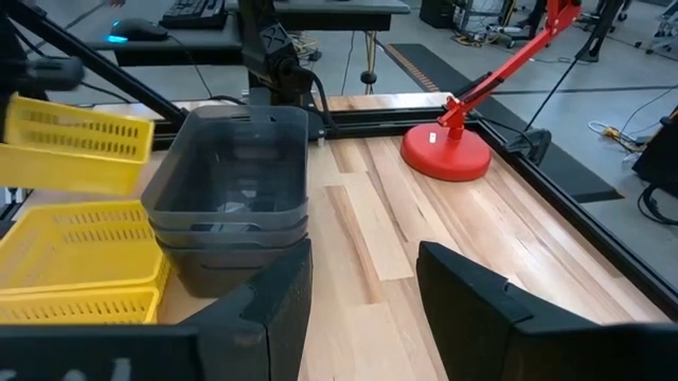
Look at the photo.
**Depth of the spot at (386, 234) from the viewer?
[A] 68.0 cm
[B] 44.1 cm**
B

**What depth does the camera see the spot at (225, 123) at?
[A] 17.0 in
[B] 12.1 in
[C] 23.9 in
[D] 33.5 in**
A

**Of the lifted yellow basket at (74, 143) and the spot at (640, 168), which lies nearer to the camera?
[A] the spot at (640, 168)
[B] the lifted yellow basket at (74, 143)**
B

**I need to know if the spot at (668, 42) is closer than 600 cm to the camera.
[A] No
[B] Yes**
B

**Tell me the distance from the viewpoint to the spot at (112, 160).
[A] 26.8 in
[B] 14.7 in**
B

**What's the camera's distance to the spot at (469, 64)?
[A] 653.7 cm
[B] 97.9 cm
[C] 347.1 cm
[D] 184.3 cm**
C

